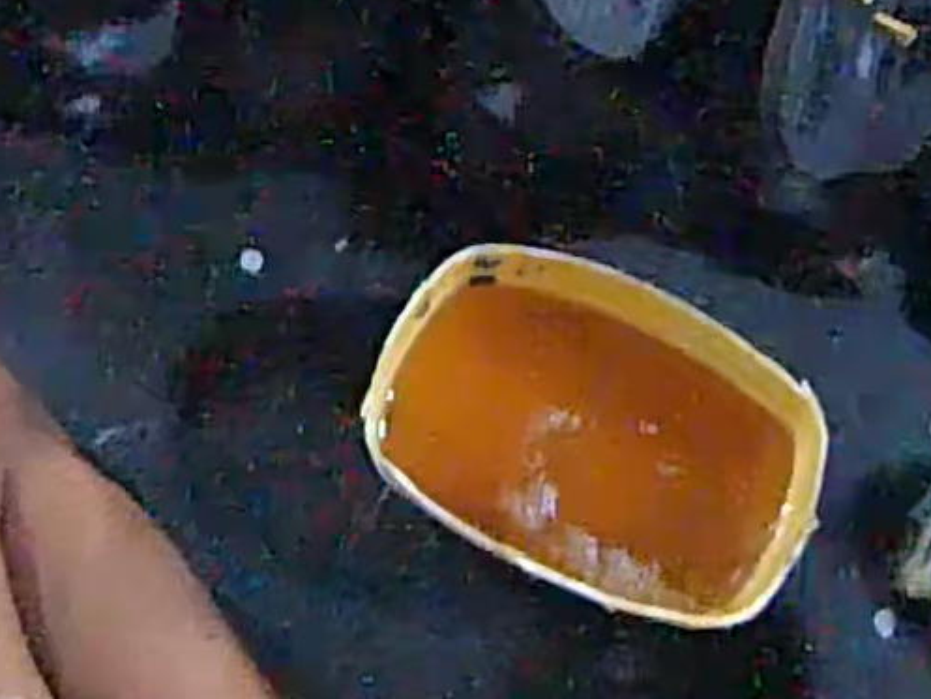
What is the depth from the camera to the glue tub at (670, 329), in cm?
55.0
